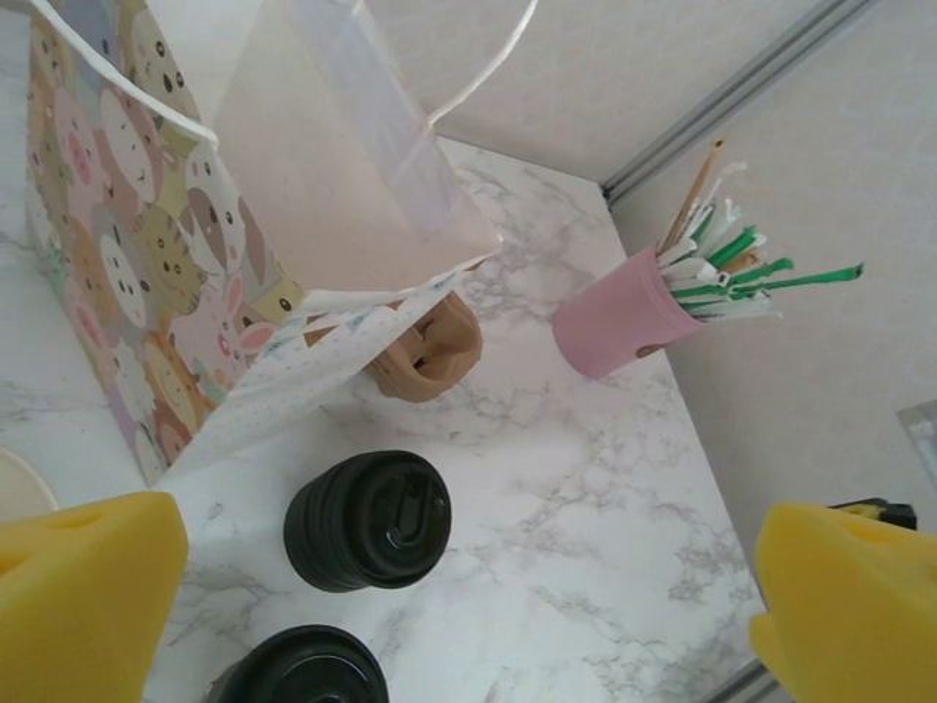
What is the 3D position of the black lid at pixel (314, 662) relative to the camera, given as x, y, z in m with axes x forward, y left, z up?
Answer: [0.284, 0.076, -0.156]
